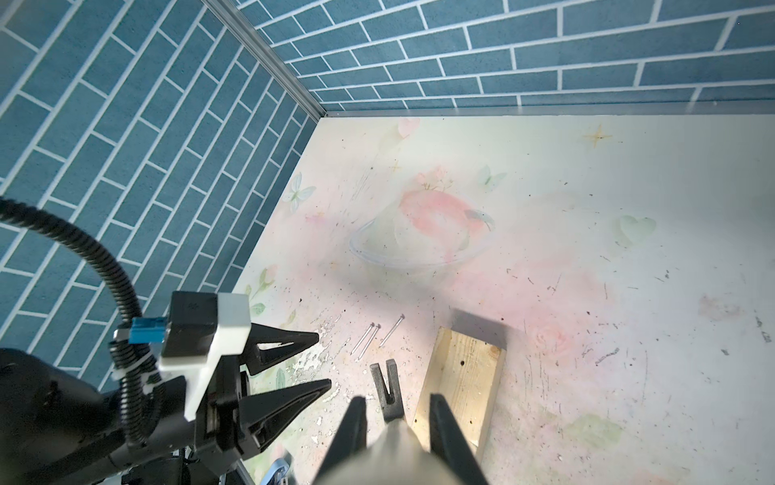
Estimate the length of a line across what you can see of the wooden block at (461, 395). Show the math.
True size: about 8.3 cm
Edges: (423, 385), (493, 404)
Apparent size = sqrt((493 - 423)^2 + (404 - 385)^2) = 73 px
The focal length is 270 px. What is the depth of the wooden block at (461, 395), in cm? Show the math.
Distance from the camera = focal length * true size / apparent size = 270 * 8.3 / 73 = 30.7 cm
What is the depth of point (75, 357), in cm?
54.5
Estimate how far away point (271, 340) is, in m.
0.261
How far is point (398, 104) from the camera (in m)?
0.627
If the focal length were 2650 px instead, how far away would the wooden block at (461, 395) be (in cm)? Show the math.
Distance from the camera = focal length * true size / apparent size = 2650 * 8.3 / 73 = 301.3 cm
